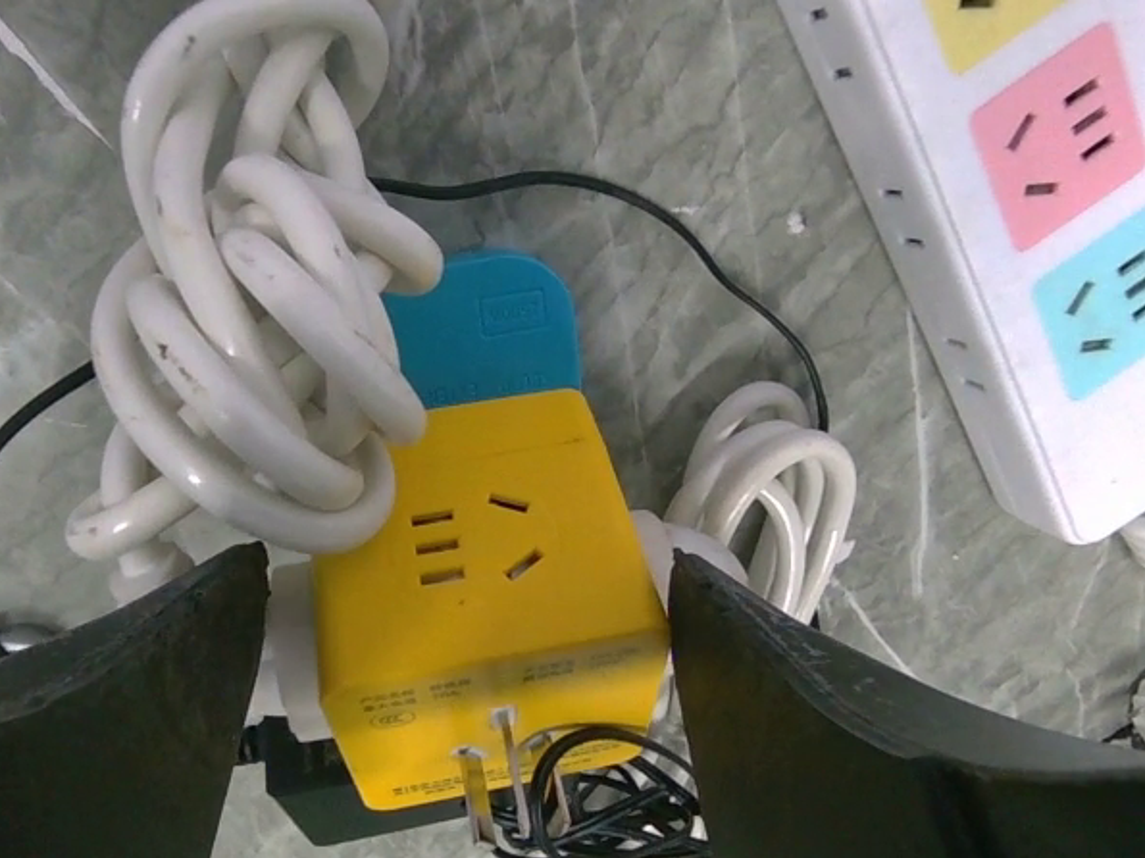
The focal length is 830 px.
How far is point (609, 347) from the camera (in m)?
0.203
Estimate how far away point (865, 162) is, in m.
0.187
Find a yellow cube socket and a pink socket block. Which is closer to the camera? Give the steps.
Yellow cube socket: at (487, 610), depth ~ 13.5 cm
Pink socket block: at (1061, 126), depth ~ 17.1 cm
Comparison: 13.5 < 17.1
Answer: yellow cube socket
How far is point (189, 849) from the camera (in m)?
0.112
